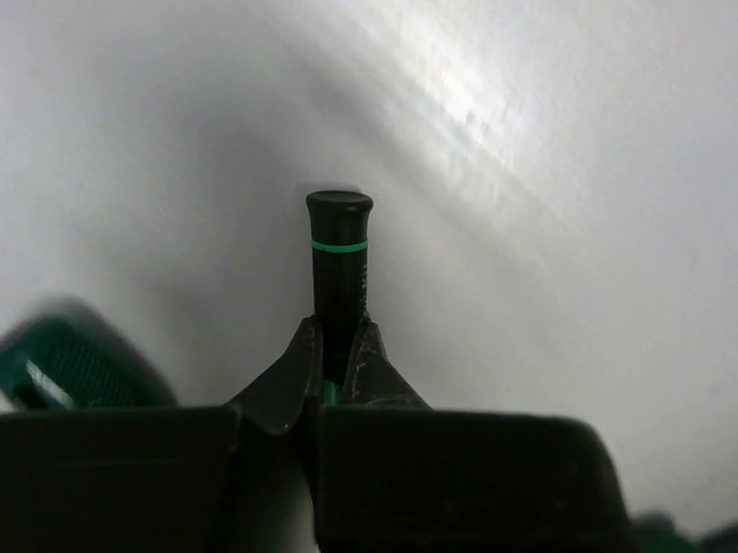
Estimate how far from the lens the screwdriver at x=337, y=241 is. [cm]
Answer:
The depth is 12.3 centimetres.
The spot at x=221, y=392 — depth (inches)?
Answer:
It's 6.2 inches away.
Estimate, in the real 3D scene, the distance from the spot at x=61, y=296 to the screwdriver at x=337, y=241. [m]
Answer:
0.091 metres
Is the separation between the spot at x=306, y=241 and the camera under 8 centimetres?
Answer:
Nope.
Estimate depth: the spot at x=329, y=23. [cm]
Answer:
Looks like 11.7 centimetres.
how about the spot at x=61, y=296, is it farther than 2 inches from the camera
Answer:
Yep.
